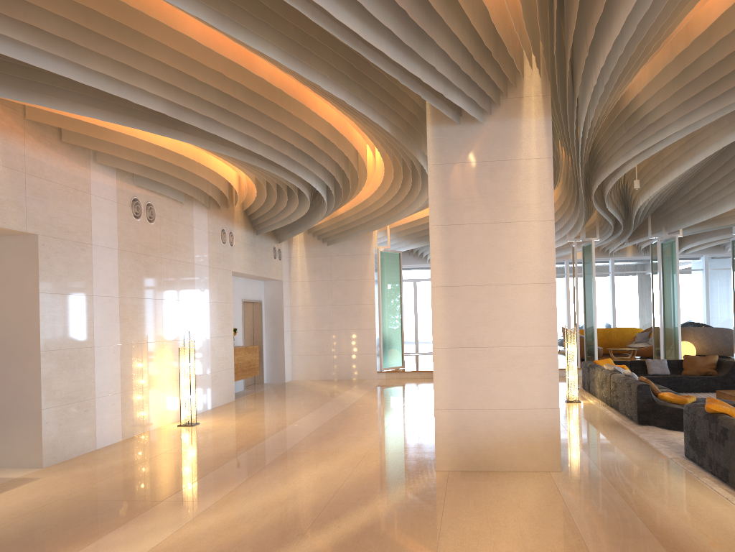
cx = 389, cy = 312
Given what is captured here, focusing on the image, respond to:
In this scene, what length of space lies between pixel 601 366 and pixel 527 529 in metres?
7.65

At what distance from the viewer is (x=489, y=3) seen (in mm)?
4977

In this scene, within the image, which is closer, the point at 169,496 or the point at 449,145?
the point at 169,496

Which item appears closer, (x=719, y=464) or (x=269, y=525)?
(x=269, y=525)

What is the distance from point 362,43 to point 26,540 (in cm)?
441

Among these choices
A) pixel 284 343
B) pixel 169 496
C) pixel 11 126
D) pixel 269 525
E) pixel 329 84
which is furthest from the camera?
pixel 284 343

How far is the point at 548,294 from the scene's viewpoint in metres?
6.35

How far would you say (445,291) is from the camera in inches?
255

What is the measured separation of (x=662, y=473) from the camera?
6.17 meters

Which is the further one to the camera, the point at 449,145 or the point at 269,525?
the point at 449,145

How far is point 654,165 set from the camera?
9581 mm

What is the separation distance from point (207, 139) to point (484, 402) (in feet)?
13.6

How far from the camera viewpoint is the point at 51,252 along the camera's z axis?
24.0 feet

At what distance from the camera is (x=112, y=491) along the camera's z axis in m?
6.03

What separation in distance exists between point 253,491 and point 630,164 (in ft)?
21.1

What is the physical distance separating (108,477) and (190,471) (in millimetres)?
811

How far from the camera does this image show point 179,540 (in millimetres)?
4614

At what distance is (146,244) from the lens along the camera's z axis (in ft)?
31.0

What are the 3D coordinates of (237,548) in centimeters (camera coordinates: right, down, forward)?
(-105, 163, 441)

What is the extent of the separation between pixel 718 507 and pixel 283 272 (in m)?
12.8

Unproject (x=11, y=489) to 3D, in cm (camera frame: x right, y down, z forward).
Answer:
(-368, 172, 620)

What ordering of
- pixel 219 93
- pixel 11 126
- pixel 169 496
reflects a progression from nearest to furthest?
pixel 169 496 < pixel 219 93 < pixel 11 126

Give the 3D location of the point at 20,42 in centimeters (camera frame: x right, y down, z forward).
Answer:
(-268, -196, 462)
